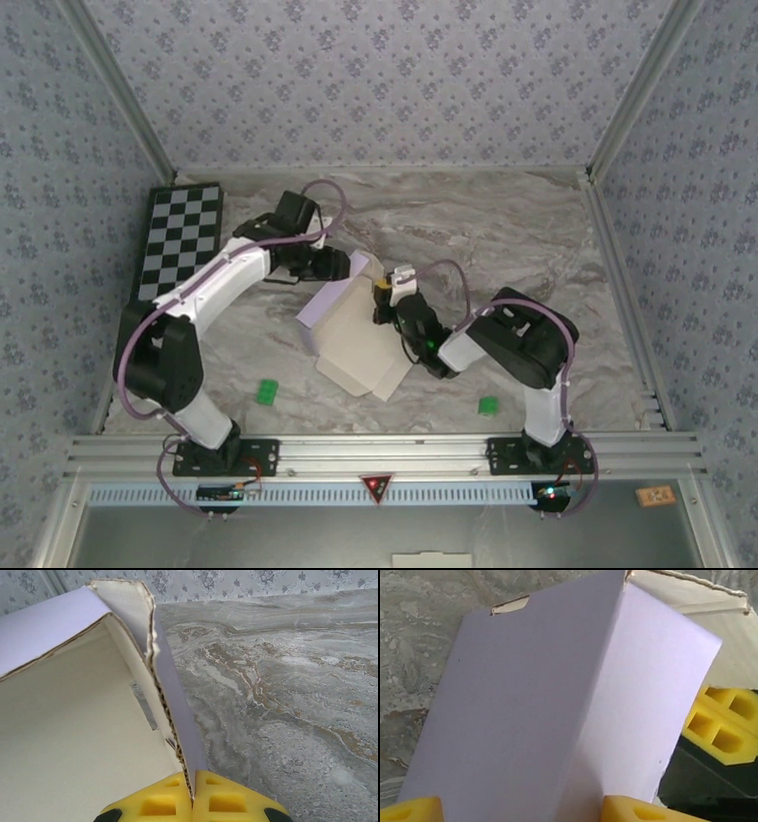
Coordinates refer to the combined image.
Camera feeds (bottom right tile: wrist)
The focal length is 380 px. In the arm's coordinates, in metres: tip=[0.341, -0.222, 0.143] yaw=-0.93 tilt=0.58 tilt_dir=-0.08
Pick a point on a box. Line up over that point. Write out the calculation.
Box: at (559, 703)
Going straight down, the gripper lands at: (520, 818)
Offset right in the picture ≈ 0.010 m
Offset up in the picture ≈ 0.028 m
Picture right, in the arm's axes = (cos(yaw), sin(yaw)) = (cos(-0.93), sin(-0.93)) = (0.598, -0.802)
Picture up, in the arm's axes = (-sin(yaw), cos(yaw)) = (0.802, 0.598)
Move = offset right × picture right + offset up × picture up = 0.010 × (0.598, -0.802) + 0.028 × (0.802, 0.598) = (0.028, 0.009) m
New position = tip + move = (0.341, -0.222) + (0.028, 0.009) = (0.369, -0.213) m
Length of the move = √(0.028² + 0.009²) = 0.029 m
Lined up before moving (within 0.02 m)? 0.029 ≥ 0.02, so no
